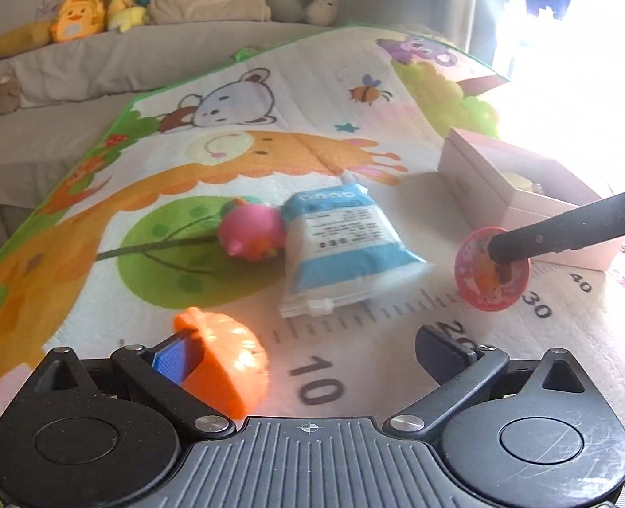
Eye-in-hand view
Point to a pink toy, then give the depth in millimetres.
=> (x=252, y=234), 215 mm
What's the z-distance of the spot at (x=297, y=273) from the camera? No need to be exact.
=> roughly 190 mm
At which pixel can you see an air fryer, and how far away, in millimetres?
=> I can't see the air fryer here.
Which is the more faraway one, the spot at (x=363, y=478) or the spot at (x=104, y=271)?
=> the spot at (x=104, y=271)
Give a pixel on a blue-and-white packet, and its distance along the optical axis in millimetres.
=> (x=343, y=247), 196 mm
Work out whether the spot at (x=468, y=31) or the orange pumpkin toy is the more distant one.
=> the spot at (x=468, y=31)
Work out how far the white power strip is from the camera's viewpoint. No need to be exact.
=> This photo doesn't show any white power strip.
